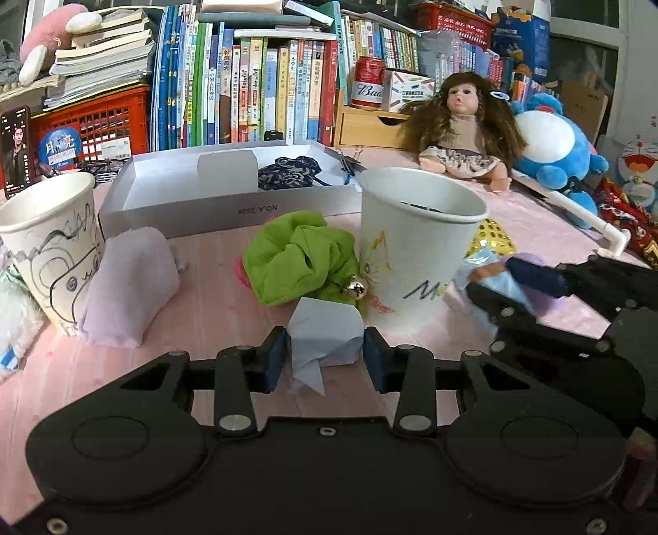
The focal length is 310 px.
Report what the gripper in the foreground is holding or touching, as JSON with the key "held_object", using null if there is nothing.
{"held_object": "crumpled white paper or tissue"}
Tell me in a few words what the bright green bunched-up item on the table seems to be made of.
soft fabric
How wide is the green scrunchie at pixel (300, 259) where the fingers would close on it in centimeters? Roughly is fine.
7 cm
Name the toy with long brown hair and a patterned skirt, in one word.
doll
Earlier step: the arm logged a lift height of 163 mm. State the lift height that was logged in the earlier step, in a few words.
163 mm
